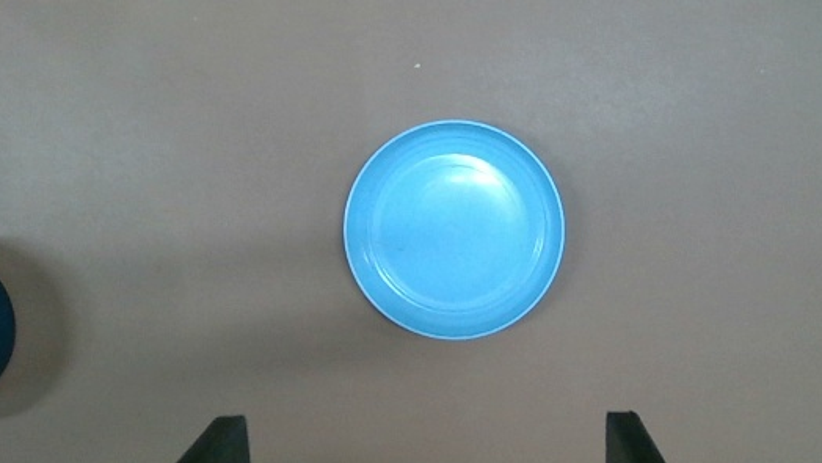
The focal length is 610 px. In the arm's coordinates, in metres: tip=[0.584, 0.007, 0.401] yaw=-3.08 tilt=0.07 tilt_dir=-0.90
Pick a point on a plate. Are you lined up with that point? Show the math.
Plate: at (455, 220)
Going straight down, the gripper lands at: (469, 242)
Error right in the image ≈ -0.012 m
Error up in the image ≈ 0.020 m
Image right, in the arm's axes = (cos(yaw), sin(yaw)) = (cos(-3.08), sin(-3.08)) = (-0.998, -0.062)
Image up, in the arm's axes = (-sin(yaw), cos(yaw)) = (0.062, -0.998)
Move = error right · image right + error up · image up = -0.012 · (-0.998, -0.062) + 0.020 · (0.062, -0.998) = (0.013, -0.019) m
New position = tip + move = (0.584, 0.007) + (0.013, -0.019) = (0.597, -0.012) m
Length of the move = √(0.013² + (-0.019)²) = 0.023 m
Lined up (within 0.02 m)? 0.023 ≥ 0.02, so no
